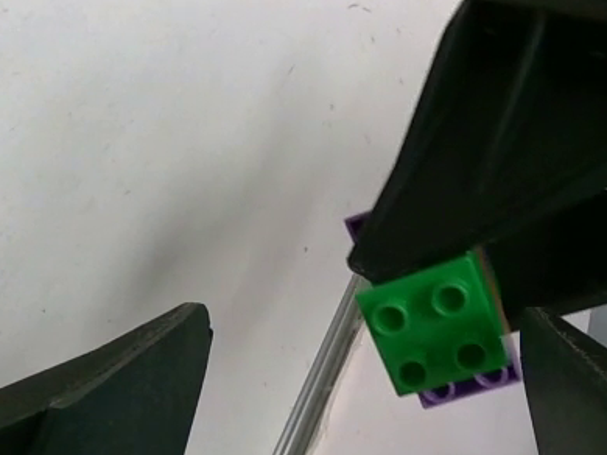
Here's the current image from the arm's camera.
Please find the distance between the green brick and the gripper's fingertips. 2.0 cm, roughly.
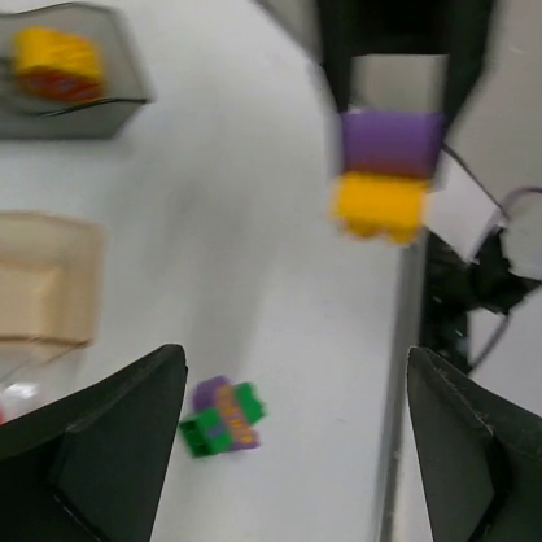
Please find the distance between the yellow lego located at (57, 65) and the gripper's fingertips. 34.0 cm, roughly.
